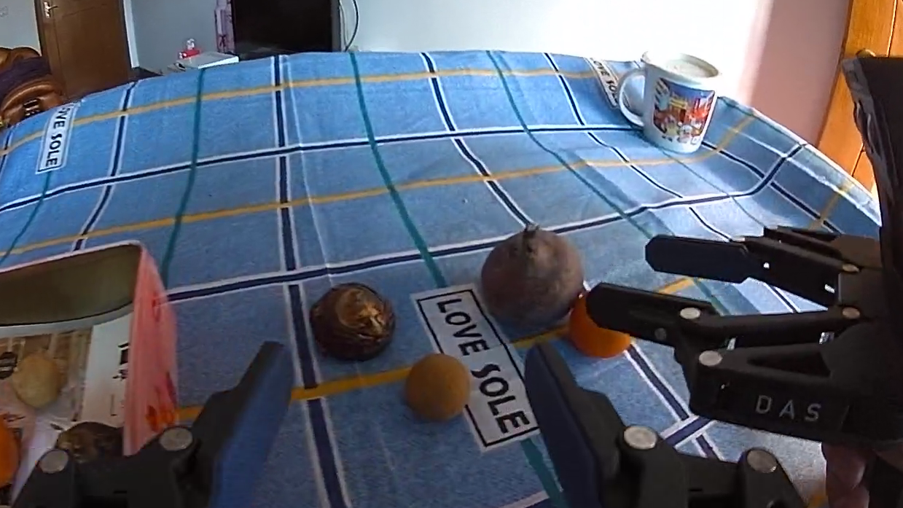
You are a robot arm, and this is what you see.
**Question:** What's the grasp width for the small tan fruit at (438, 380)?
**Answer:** 2.5 cm, roughly.

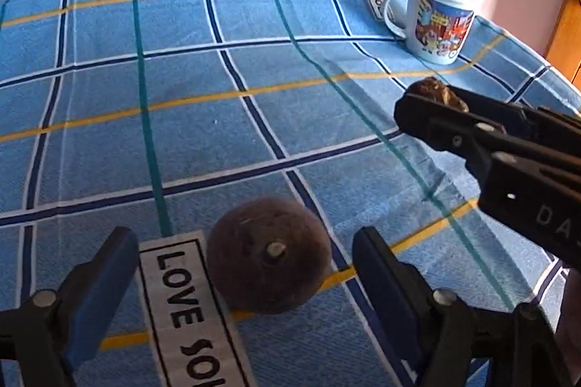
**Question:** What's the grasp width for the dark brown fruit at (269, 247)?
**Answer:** 4.7 cm, roughly.

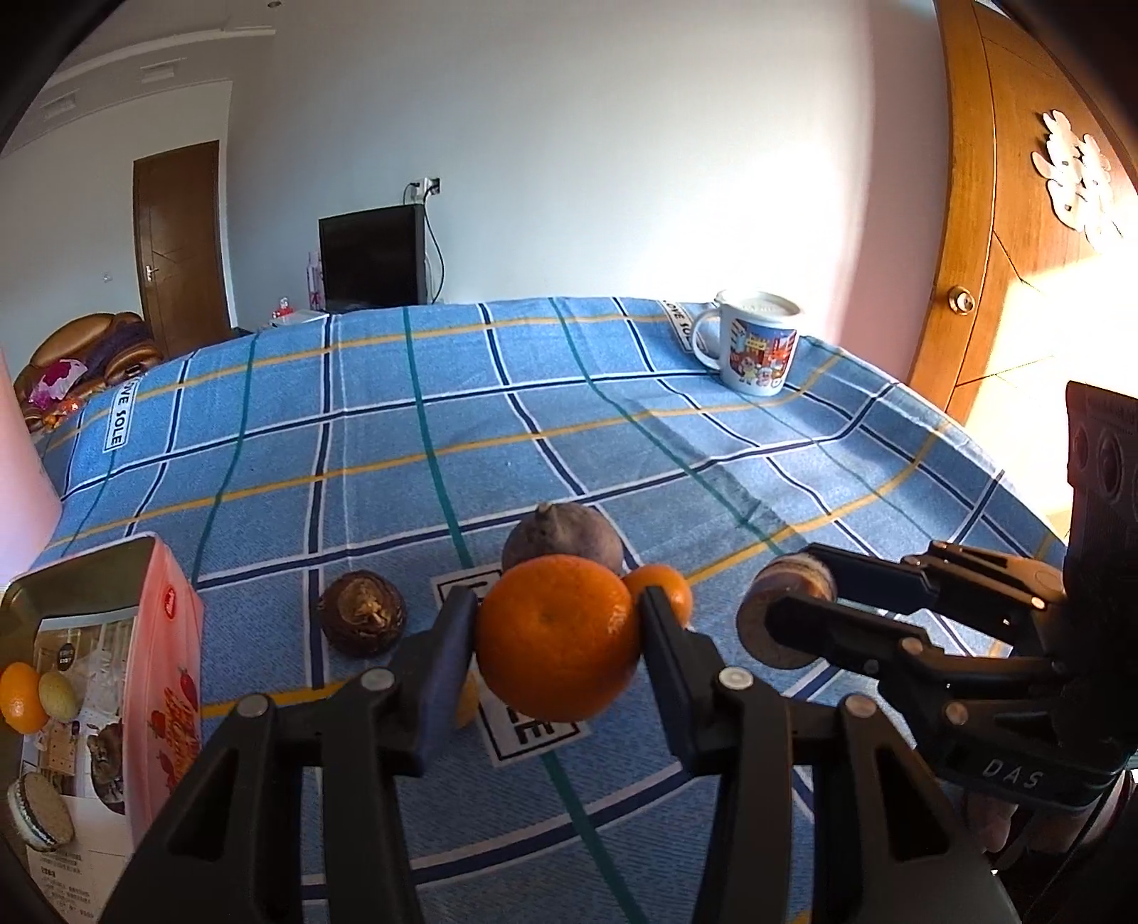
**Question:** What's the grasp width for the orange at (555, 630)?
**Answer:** 4.1 cm, roughly.

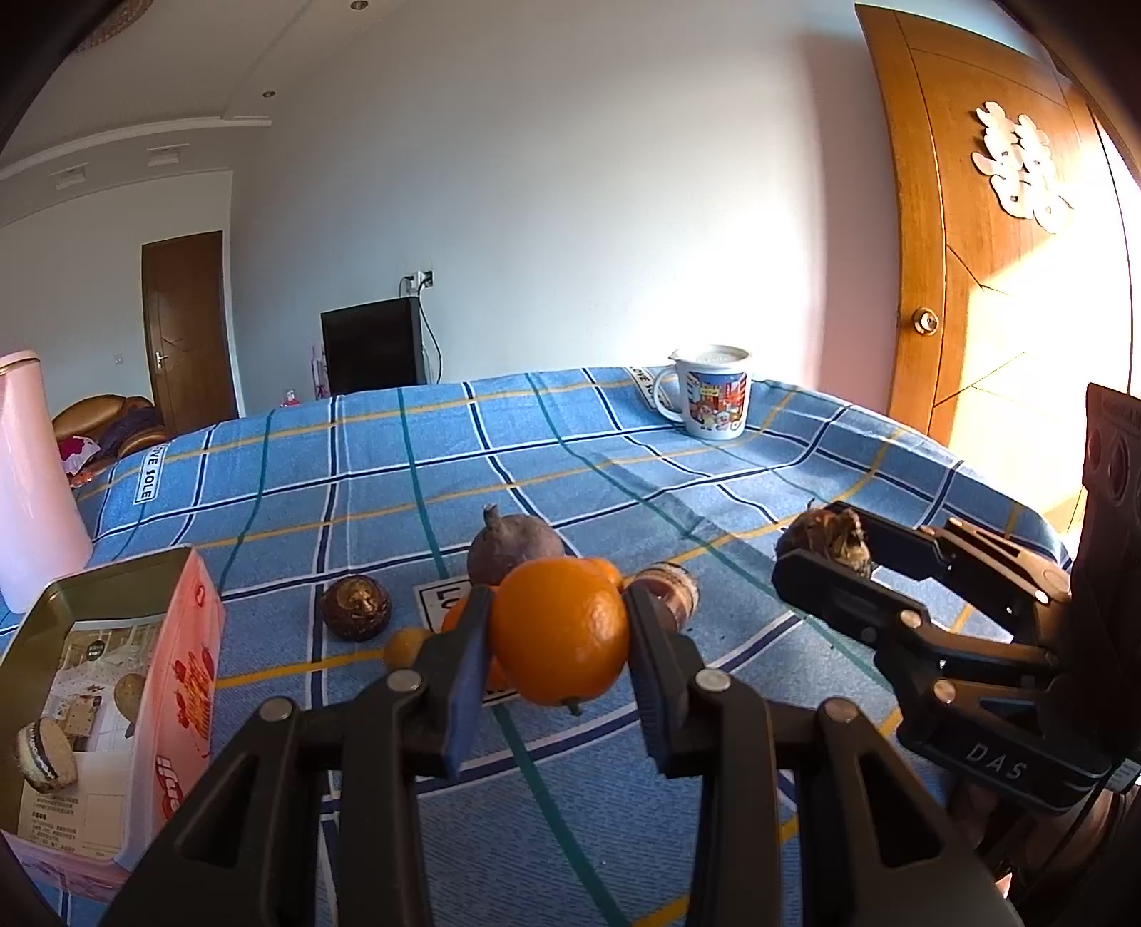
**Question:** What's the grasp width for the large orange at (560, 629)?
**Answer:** 3.3 cm, roughly.

